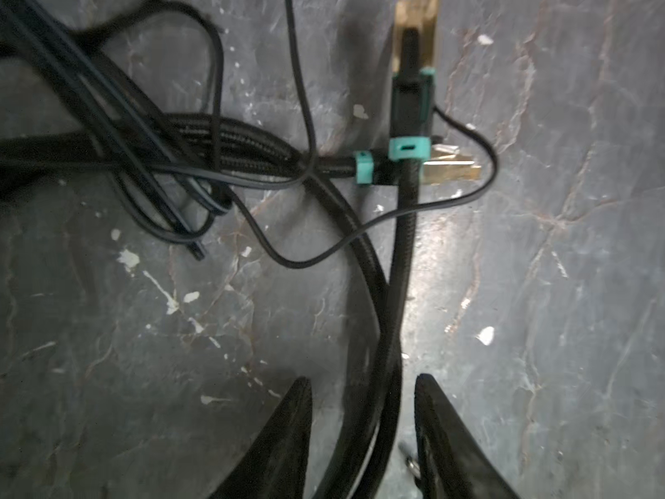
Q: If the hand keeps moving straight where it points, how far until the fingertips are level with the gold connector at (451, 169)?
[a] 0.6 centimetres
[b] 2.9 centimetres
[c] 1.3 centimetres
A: [b]
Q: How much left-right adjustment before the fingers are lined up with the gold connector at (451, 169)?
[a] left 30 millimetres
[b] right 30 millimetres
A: [b]
